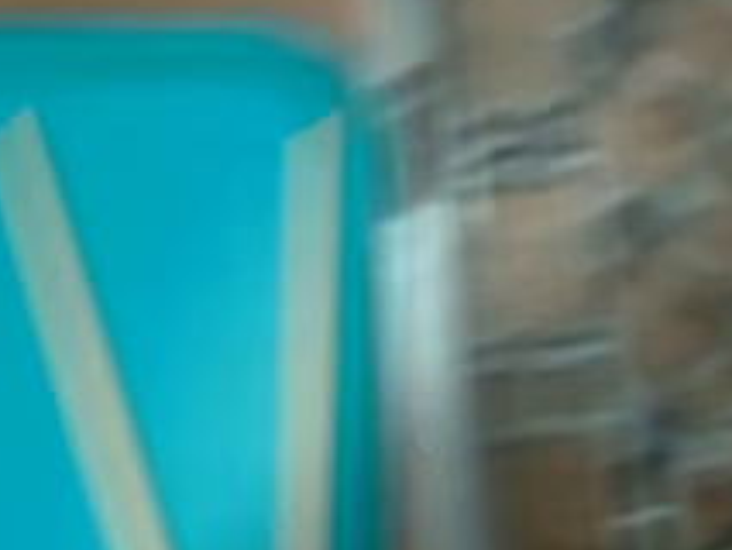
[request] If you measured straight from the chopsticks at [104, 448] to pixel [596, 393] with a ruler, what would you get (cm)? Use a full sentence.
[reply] The actual distance between the chopsticks at [104, 448] and pixel [596, 393] is close to 14.5cm.
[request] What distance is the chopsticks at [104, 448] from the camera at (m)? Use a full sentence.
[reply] From the viewpoint of this photo, the chopsticks at [104, 448] is 0.335m away.
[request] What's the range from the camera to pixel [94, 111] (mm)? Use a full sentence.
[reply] The z-distance from the camera to pixel [94, 111] is 343mm.
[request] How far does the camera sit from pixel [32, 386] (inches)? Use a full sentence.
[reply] In this image, the depth of pixel [32, 386] is roughly 13.4in.
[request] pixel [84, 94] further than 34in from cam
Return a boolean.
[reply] false
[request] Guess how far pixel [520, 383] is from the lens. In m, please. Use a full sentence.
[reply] From the lens, pixel [520, 383] is about 0.318m away.
